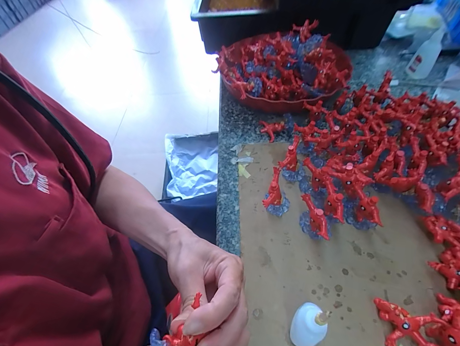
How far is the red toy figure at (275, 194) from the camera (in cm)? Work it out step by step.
Opposite edges: (280, 168), (266, 209)
Actual span ≈ 5.3 cm
Span in pixels = √((280 - 266)² + (209 - 168)²) = 43 px
Focal length ≈ 230 px
Distance from the camera = focal length · actual span / span in pixels = 230 · 5.3 / 43 = 28.3 cm
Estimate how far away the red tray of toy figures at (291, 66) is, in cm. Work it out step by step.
Opposite edges: (226, 88), (345, 53)
Actual span ≈ 22.5 cm
Span in pixels = √((345 - 226)² + (88 - 53)²) = 124 px
Distance from the camera = focal length · actual span / span in pixels = 230 · 22.5 / 124 = 41.7 cm
